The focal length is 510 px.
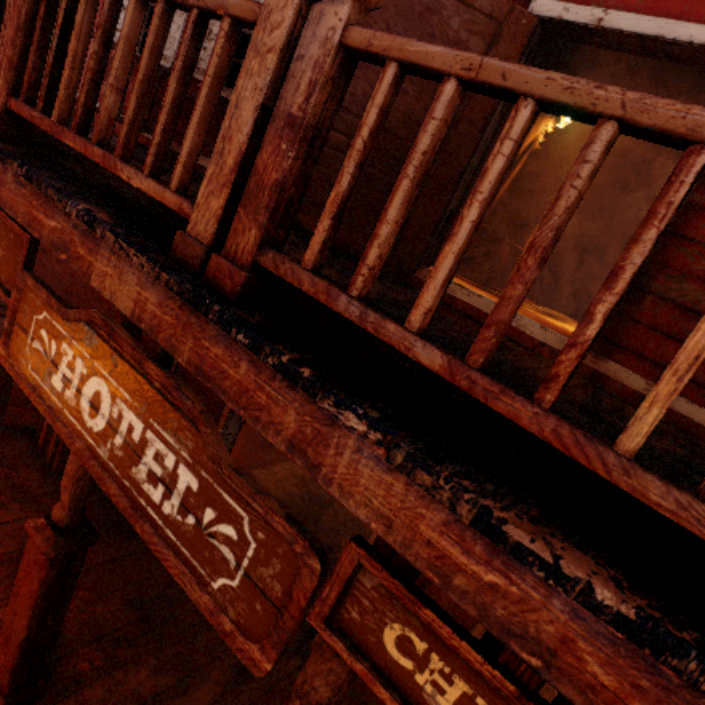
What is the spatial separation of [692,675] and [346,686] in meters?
1.54

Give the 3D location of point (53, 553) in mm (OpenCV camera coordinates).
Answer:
(-1919, 1292, 3139)

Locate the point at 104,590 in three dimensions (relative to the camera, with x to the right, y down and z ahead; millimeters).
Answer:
(-2475, 2376, 4904)

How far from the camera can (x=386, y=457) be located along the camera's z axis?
129 cm

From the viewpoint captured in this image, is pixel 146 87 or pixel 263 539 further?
pixel 146 87

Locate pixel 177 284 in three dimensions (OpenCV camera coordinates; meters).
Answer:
(-0.60, -0.23, 1.72)

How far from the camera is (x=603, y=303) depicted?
1.22m

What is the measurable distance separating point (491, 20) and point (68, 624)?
6280mm

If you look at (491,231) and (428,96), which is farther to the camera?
(491,231)

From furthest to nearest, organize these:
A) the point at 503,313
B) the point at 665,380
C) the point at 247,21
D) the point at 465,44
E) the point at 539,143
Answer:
1. the point at 539,143
2. the point at 465,44
3. the point at 247,21
4. the point at 503,313
5. the point at 665,380

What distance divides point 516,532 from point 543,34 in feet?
15.3

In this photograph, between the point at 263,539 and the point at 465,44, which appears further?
the point at 465,44

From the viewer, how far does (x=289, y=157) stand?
1.67m

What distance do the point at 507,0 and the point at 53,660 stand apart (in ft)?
21.3

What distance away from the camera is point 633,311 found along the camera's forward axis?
155 inches

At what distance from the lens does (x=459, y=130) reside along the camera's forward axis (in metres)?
4.42

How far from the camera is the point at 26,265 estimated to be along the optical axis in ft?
7.94

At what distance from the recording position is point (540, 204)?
32.6 ft

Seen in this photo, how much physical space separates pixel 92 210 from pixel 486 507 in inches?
73.9

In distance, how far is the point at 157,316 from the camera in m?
1.82

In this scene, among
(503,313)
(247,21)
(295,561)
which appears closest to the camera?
(503,313)

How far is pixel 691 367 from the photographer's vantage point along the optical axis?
1.13 metres

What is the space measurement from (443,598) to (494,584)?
13.0ft
